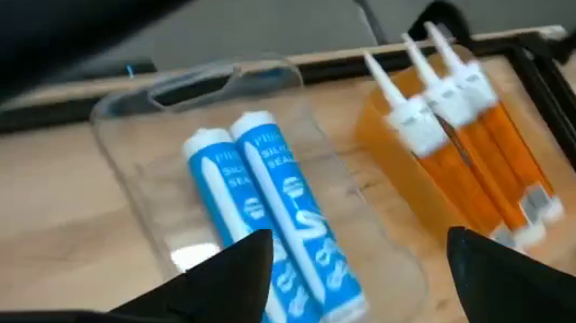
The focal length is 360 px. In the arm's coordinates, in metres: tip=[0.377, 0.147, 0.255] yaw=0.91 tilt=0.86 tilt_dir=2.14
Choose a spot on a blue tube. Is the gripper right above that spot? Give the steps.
Blue tube: at (308, 235)
Where the gripper would land: (240, 319)
Error right in the image ≈ 0.044 m
Error up in the image ≈ 0.069 m
Image right, in the arm's axes = (cos(yaw), sin(yaw)) = (cos(0.91), sin(0.91)) = (0.614, 0.790)
Image up, in the arm's axes = (-sin(yaw), cos(yaw)) = (-0.790, 0.614)
Move = error right × image right + error up × image up = 0.044 × (0.614, 0.790) + 0.069 × (-0.790, 0.614) = (-0.027, 0.077) m
New position = tip + move = (0.377, 0.147) + (-0.027, 0.077) = (0.350, 0.224) m
Distance to move = √((-0.027)² + 0.077²) = 0.082 m
Lined up (within 0.02 m)? 0.082 ≥ 0.02, so no
